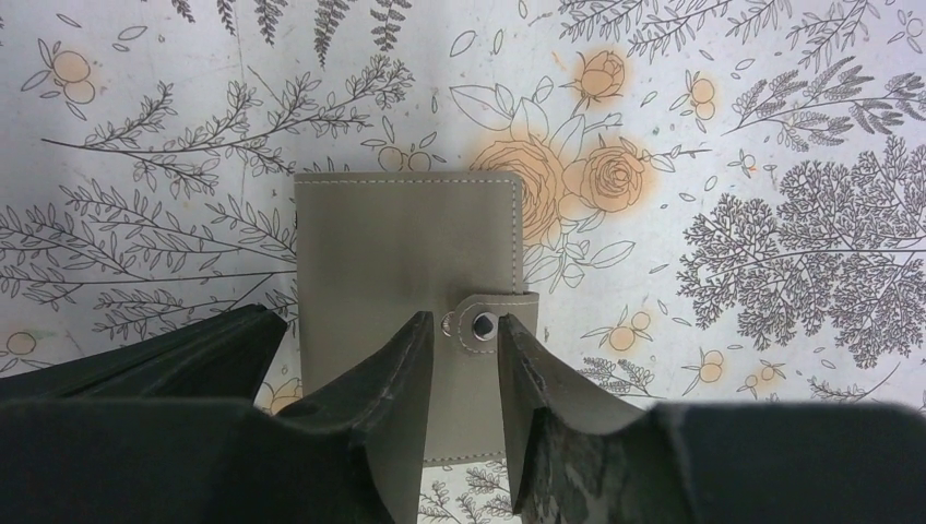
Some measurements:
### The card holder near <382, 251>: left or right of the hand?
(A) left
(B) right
(A) left

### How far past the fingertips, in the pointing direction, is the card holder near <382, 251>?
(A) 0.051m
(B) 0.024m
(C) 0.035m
(B) 0.024m

